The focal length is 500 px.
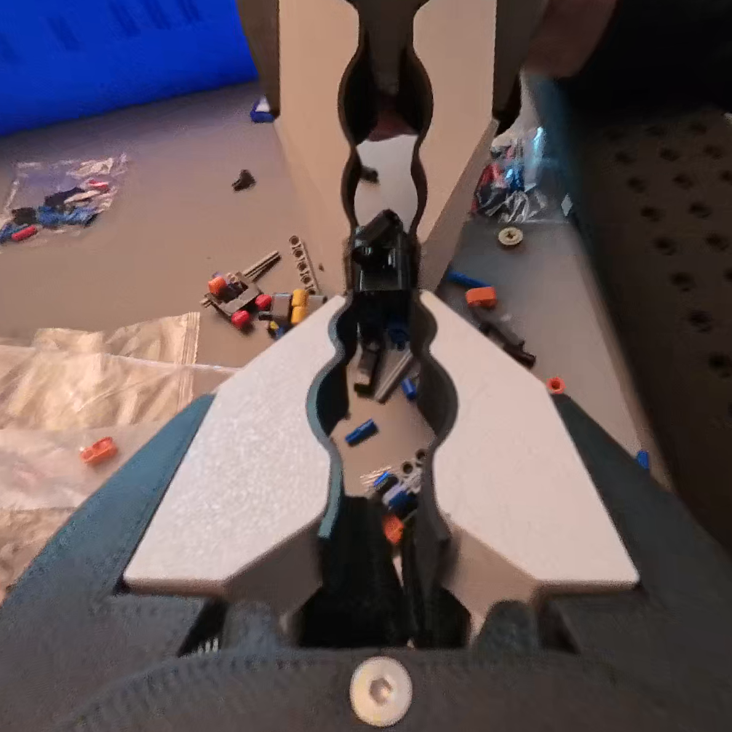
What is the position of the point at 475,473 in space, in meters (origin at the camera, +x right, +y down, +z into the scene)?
(0.017, 0.017, 0.078)

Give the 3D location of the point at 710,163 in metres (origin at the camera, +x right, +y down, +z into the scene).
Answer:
(0.182, -0.107, 0.249)

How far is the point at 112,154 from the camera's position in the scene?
384 mm

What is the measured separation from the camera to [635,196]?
24.4cm

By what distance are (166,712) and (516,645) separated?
0.121 ft

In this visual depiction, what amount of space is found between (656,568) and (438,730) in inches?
1.41

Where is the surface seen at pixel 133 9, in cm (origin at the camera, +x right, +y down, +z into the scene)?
(-16.3, -25.1, 34.6)

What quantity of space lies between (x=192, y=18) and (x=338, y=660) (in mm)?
431

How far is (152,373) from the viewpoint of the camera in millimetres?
267

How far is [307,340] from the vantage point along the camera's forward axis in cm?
11.0

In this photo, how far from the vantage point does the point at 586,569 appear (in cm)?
6.4

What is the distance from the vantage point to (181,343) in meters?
0.278

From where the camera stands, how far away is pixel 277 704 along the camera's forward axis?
5.0cm

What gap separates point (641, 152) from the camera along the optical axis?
259mm

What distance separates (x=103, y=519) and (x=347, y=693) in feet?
0.142

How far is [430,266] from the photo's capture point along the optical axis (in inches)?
5.95
